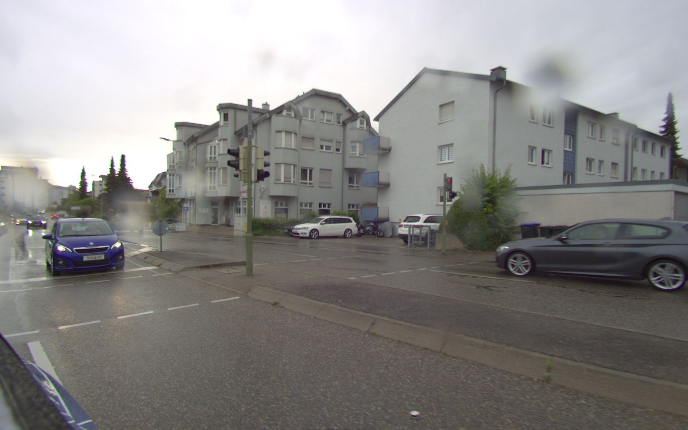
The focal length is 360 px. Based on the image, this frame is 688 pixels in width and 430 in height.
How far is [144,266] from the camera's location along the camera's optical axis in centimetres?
1098

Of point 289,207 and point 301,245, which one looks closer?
point 301,245

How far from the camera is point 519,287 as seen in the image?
1537 centimetres

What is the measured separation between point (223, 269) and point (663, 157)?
4421 cm

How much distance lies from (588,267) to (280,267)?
24.6ft

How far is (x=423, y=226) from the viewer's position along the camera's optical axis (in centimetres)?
1782

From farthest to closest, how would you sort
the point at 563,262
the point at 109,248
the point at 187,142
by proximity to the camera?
the point at 187,142 → the point at 109,248 → the point at 563,262

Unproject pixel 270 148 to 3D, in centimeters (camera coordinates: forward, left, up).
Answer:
(3156, 599, 559)

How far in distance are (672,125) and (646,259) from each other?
179 feet

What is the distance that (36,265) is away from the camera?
11.5 m

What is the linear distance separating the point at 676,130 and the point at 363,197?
42219 millimetres

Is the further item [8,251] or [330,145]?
[330,145]

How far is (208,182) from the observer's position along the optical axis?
37340 millimetres

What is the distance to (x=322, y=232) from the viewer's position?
2335cm

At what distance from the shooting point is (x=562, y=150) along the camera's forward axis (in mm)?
24405

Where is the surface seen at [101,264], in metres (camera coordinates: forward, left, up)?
(9.40, 6.24, -1.30)

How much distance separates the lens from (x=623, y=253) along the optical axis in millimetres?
7350

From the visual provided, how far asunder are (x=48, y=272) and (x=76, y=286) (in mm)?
2254

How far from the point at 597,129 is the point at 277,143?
998 inches

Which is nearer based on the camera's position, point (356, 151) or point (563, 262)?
point (563, 262)

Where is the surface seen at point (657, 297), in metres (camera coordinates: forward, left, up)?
(6.81, -6.08, -1.55)

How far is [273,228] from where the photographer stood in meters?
27.1

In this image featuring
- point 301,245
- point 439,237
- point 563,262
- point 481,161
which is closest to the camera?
point 563,262
